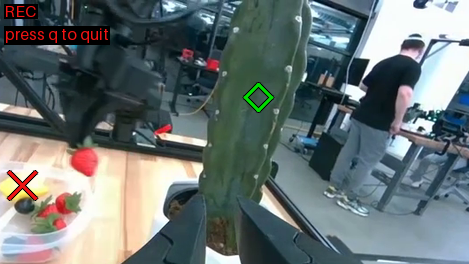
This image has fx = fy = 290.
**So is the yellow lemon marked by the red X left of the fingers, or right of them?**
left

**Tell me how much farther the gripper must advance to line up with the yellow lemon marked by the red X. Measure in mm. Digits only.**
277

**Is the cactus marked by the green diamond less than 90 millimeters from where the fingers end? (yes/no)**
no

